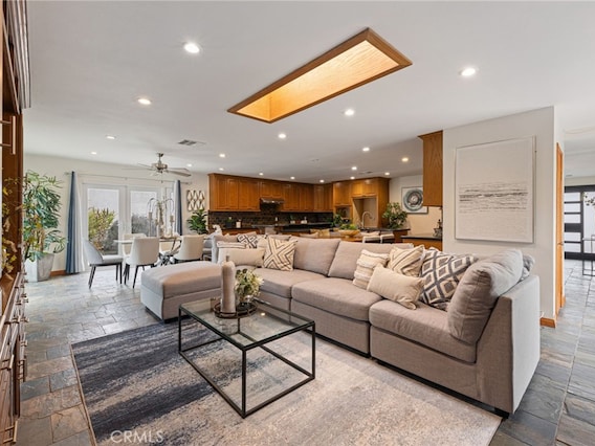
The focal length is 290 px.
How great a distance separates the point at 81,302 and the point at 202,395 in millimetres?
3177

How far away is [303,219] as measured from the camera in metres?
10.4

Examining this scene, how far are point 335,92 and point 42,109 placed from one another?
316 cm

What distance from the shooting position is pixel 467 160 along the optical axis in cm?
361

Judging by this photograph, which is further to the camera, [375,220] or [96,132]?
[375,220]

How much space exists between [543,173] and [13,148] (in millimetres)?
4558

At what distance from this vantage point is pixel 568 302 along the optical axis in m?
4.13

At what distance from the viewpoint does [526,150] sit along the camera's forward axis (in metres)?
3.21

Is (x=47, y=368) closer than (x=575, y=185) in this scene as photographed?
Yes

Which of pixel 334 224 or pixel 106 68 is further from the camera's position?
pixel 334 224

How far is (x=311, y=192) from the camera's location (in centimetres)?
1016

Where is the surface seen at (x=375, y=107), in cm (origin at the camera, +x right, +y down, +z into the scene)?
(84, -124, 310)

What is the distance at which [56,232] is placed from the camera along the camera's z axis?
5.80m

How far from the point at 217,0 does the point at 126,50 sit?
2.98ft

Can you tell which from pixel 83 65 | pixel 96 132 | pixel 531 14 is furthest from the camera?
pixel 96 132

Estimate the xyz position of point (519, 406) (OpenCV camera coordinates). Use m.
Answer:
(1.44, 1.20, 1.89)

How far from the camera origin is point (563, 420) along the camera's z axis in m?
1.77

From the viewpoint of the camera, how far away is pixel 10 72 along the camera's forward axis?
1.51 metres

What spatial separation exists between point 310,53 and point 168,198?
20.9 feet

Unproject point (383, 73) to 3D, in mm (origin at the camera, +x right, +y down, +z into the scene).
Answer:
(689, -1192, 2308)

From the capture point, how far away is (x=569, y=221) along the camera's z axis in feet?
26.5

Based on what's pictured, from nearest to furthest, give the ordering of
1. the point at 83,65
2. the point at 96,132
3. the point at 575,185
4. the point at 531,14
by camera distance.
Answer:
the point at 531,14 < the point at 83,65 < the point at 96,132 < the point at 575,185

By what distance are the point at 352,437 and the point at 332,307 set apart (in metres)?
1.12
